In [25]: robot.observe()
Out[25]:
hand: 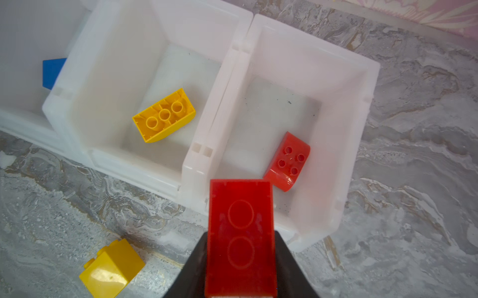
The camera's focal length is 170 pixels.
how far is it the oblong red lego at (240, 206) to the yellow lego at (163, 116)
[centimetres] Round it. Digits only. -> 16
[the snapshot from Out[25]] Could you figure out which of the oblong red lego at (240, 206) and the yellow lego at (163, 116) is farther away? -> yellow lego
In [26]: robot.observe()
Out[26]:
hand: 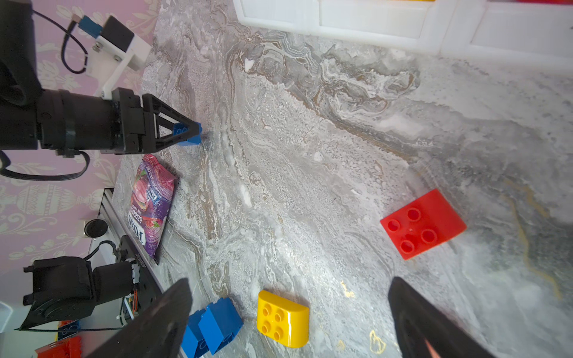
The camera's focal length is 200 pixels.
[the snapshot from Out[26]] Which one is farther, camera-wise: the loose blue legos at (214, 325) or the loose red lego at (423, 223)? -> loose blue legos
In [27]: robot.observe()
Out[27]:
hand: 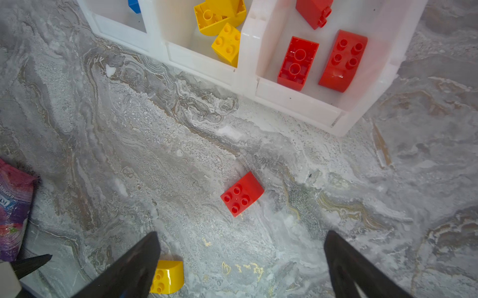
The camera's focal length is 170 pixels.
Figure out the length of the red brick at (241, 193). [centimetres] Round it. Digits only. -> 5
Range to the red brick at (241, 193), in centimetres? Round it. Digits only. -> 21
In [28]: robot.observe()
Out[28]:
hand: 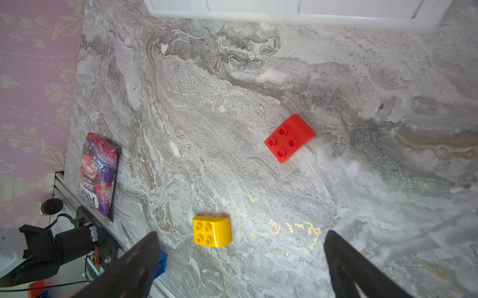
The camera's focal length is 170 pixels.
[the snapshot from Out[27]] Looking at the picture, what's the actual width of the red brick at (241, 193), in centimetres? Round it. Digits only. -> 3
